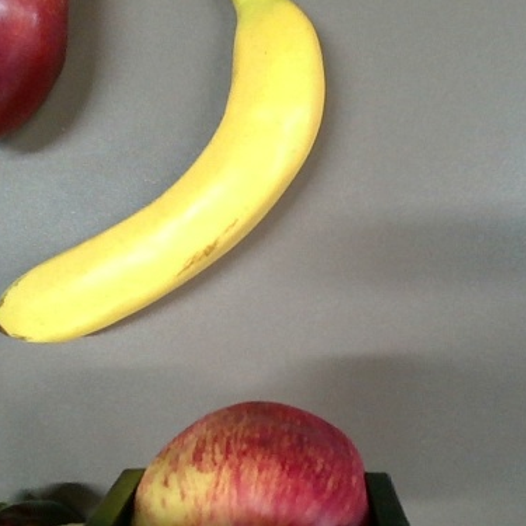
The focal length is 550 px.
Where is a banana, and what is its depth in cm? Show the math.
Location: (103, 281)
Edge pixels: (83, 336), (296, 7)
Apparent span = √((296 − 83)² + (336 − 7)²) = 392 px
Actual span ≈ 16.0 cm
Depth = focal length × actual span ÷ apparent span = 550 × 16.0 ÷ 392 = 22.4 cm
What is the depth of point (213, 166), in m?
0.209
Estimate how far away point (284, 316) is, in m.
0.253
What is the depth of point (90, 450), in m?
0.265
